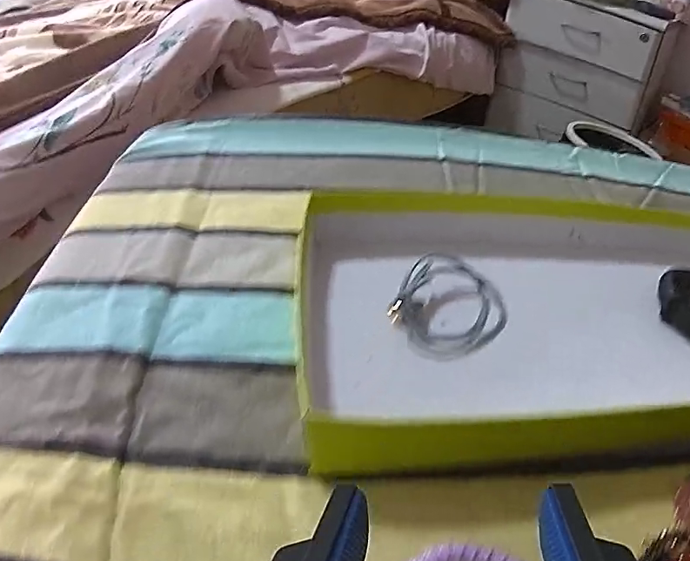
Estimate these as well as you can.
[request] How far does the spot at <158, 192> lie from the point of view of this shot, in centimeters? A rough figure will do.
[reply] 35 centimeters
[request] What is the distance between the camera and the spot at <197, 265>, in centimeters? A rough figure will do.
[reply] 28 centimeters
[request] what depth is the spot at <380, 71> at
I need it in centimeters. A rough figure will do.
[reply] 101 centimeters
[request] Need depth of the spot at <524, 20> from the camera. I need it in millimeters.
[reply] 1188 millimeters
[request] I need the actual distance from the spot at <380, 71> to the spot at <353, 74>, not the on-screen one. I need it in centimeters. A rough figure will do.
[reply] 7 centimeters
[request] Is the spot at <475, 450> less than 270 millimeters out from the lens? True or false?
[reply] True
